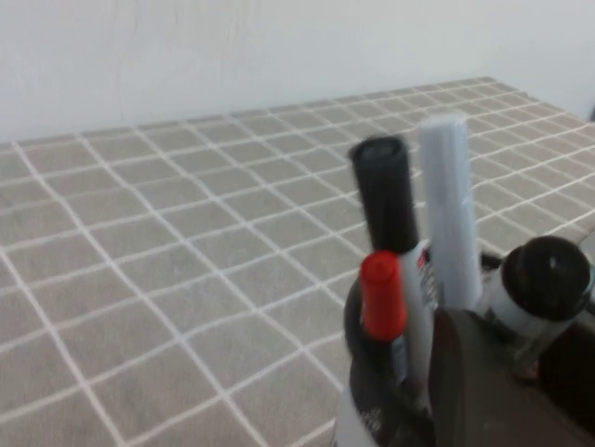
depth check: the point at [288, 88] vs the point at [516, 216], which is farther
The point at [288, 88]
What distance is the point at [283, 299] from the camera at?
32.0 centimeters
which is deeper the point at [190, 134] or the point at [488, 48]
The point at [488, 48]
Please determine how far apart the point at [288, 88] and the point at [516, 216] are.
27.1 centimeters
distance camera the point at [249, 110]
57.1 centimeters
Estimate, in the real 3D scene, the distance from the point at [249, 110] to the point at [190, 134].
9.4 centimeters
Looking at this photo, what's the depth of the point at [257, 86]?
56.8 centimeters
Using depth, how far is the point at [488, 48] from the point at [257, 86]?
39.5 centimeters
